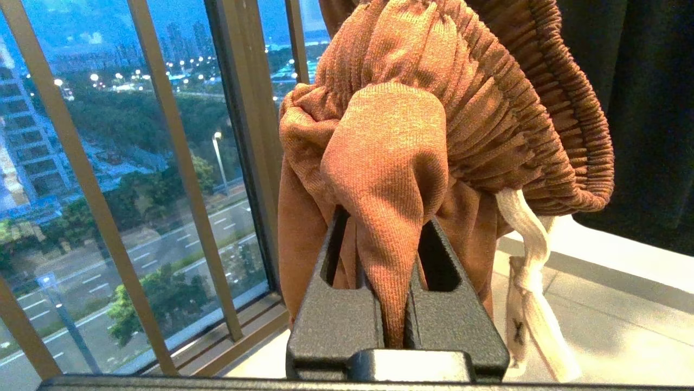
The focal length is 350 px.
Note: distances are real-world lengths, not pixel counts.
The direct distance between the spot at (102, 92) and the spot at (48, 288) works out to 29.1cm.
Measured from the camera, the spot at (216, 206) is 69.6cm away.
The camera sees the spot at (102, 92) at a depth of 51.1cm.
In this image, the depth of the spot at (627, 364) is roughly 95.6cm.
